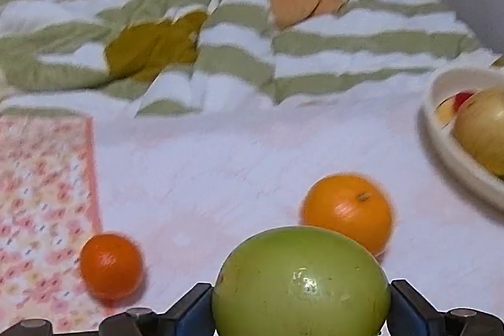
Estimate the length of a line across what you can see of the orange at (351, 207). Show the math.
Actual span ≈ 5.5 cm
Opposite edges: (309, 189), (393, 226)
Apparent span = √((393 − 309)² + (226 − 189)²) = 92 px
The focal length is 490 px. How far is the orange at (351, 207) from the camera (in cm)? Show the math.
Depth = focal length × actual span ÷ apparent span = 490 × 5.5 ÷ 92 = 29.3 cm
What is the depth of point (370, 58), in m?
0.857
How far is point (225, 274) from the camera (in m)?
0.139
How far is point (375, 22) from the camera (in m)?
0.942
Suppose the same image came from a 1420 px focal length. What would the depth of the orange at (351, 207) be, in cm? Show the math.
Depth = focal length × actual span ÷ apparent span = 1420 × 5.5 ÷ 92 = 84.9 cm
